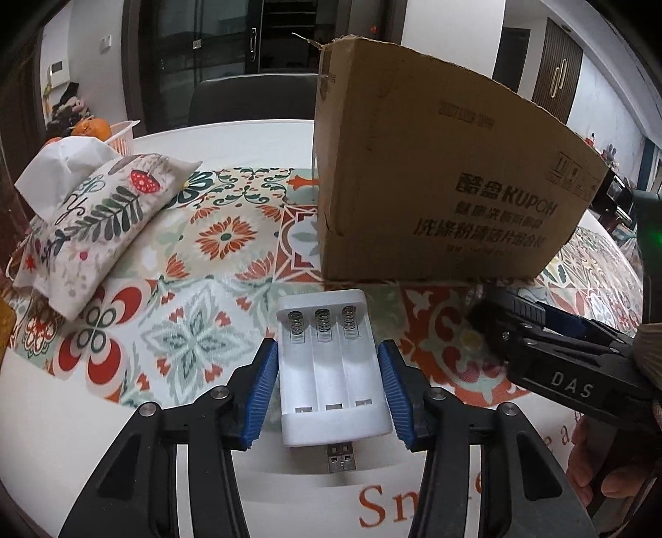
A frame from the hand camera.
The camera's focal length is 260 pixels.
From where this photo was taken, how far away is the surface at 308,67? 222.7 cm
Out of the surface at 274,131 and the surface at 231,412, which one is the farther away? the surface at 274,131
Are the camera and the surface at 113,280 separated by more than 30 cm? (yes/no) no
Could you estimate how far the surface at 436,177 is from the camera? 11.5 cm
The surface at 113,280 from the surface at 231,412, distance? 17.9 cm
